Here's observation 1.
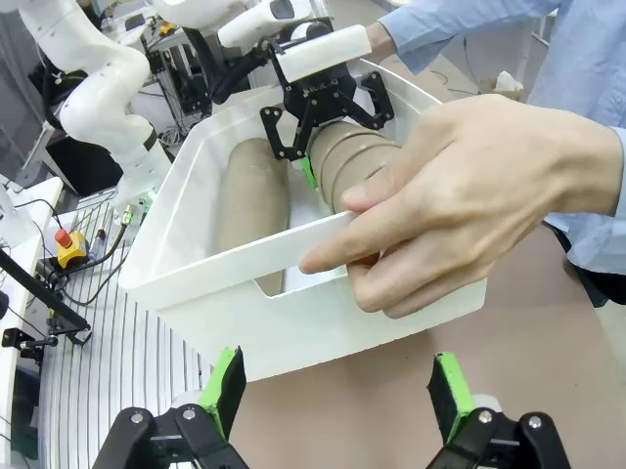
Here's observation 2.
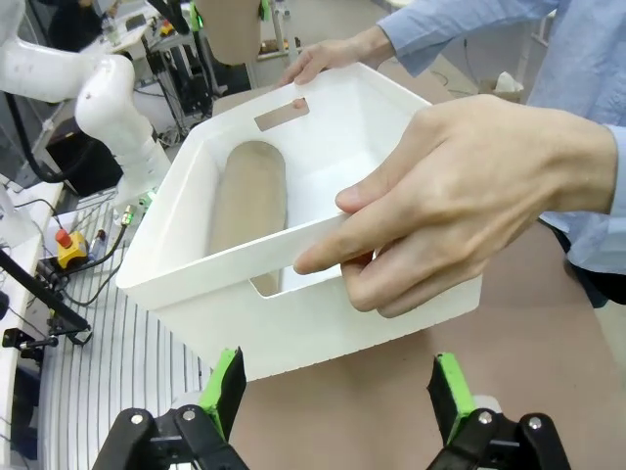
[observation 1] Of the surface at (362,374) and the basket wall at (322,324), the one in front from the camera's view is the basket wall at (322,324).
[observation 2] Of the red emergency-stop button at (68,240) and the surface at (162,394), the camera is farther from the red emergency-stop button at (68,240).
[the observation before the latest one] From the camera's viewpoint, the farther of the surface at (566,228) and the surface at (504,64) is the surface at (504,64).
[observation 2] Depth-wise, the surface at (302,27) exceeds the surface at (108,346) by 269 cm.
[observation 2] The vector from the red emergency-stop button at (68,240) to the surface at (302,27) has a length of 357 cm.
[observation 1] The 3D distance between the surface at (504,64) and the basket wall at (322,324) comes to 326 cm.
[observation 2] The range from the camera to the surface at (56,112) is 338 cm.
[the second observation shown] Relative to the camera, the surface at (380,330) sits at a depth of 27 cm.
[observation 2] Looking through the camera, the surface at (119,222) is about 83 cm away.
